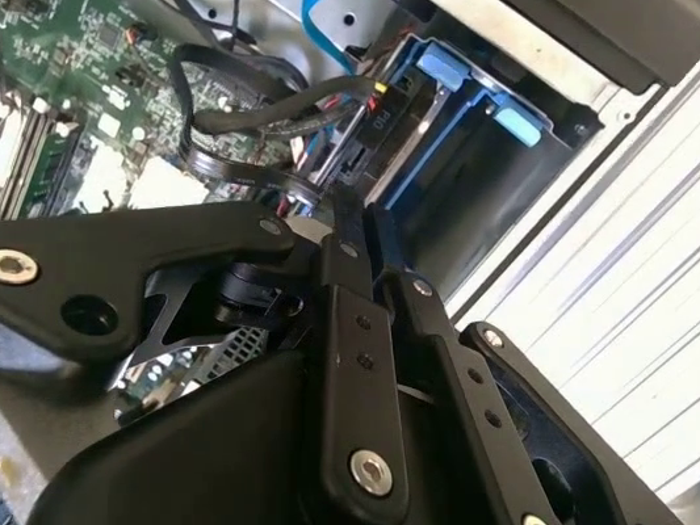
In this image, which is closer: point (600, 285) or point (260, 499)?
point (260, 499)
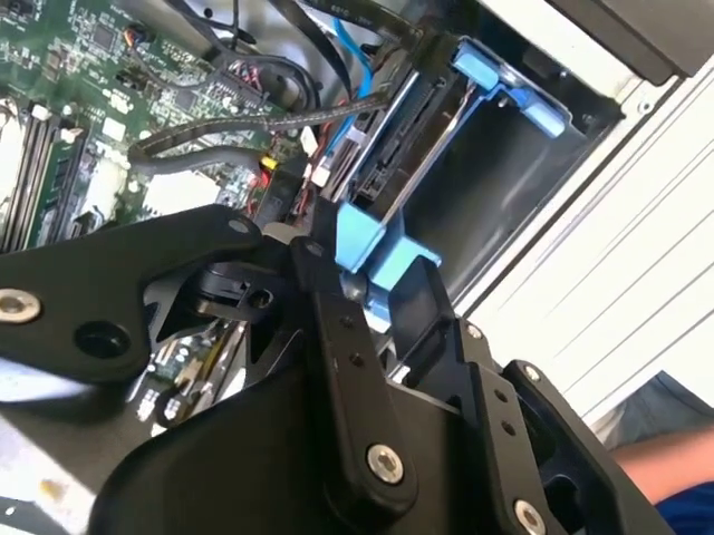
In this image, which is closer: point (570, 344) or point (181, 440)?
point (181, 440)
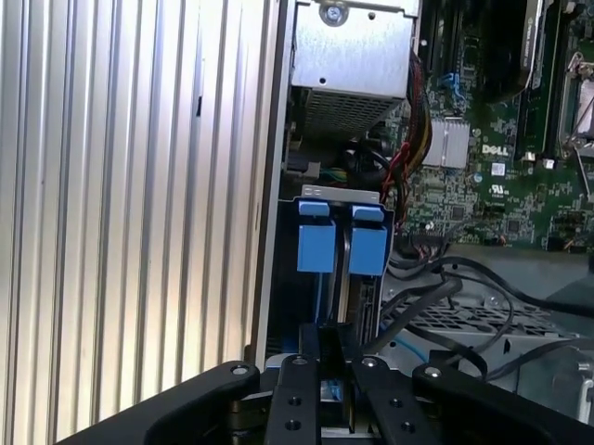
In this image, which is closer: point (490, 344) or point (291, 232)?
point (291, 232)
